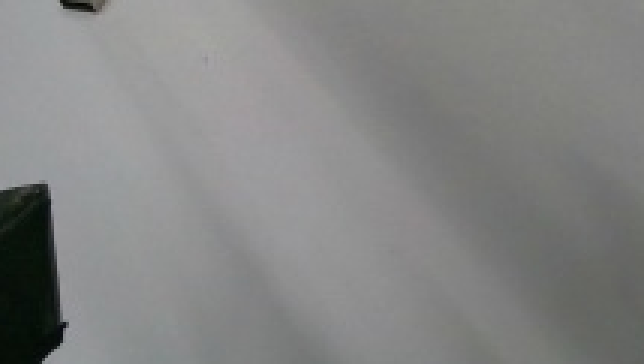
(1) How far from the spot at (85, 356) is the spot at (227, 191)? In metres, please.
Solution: That's roughly 0.050 m.
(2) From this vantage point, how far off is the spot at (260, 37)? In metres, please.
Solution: Estimated at 0.188 m.
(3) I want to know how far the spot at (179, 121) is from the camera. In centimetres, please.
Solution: Looks like 17.6 cm.
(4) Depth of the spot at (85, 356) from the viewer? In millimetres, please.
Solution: Maybe 146 mm.
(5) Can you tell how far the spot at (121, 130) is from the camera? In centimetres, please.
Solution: I'd estimate 17.6 cm.
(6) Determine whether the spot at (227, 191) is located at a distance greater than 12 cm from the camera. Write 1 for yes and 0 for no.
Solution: 1
